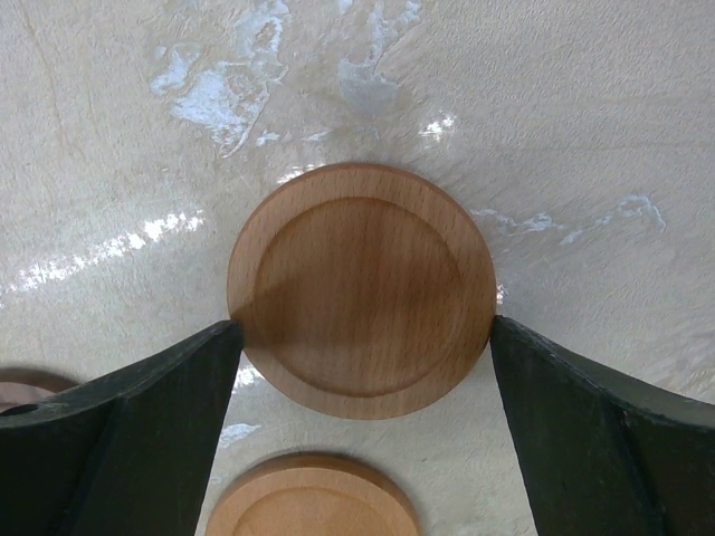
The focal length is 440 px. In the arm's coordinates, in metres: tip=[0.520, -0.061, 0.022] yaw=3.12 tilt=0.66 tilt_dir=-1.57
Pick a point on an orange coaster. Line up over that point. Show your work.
Orange coaster: at (363, 285)
Going straight down, the gripper lands at: (362, 326)
Offset right in the picture ≈ 0.001 m
Offset up in the picture ≈ 0.014 m
Picture right, in the arm's axes = (cos(yaw), sin(yaw)) = (cos(3.12), sin(3.12)) = (-1.000, 0.022)
Picture up, in the arm's axes = (-sin(yaw), cos(yaw)) = (-0.022, -1.000)
Move = offset right · picture right + offset up · picture up = 0.001 · (-1.000, 0.022) + 0.014 · (-0.022, -1.000) = (-0.001, -0.014) m
Target = tip + move = (0.520, -0.061) + (-0.001, -0.014) = (0.519, -0.075) m
Distance to move = √((-0.001)² + (-0.014)²) = 0.014 m
Lined up already (within 0.02 m)? 0.014 < 0.02, so yes
